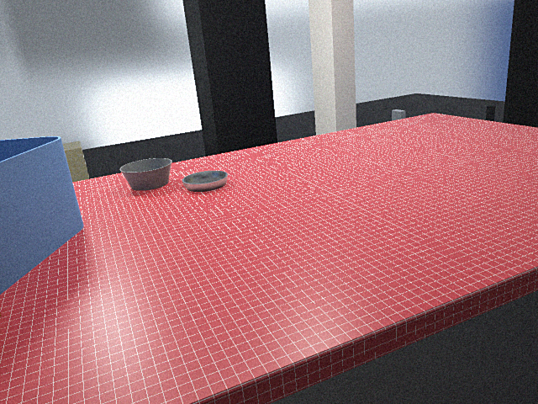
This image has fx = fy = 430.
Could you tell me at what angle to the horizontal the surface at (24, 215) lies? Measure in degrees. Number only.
90
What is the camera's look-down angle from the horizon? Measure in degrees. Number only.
20
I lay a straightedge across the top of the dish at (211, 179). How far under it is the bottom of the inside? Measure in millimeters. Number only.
12
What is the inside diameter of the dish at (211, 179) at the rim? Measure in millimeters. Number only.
78
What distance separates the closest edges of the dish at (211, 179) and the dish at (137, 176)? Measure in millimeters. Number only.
36
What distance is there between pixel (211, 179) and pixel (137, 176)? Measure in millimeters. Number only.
134
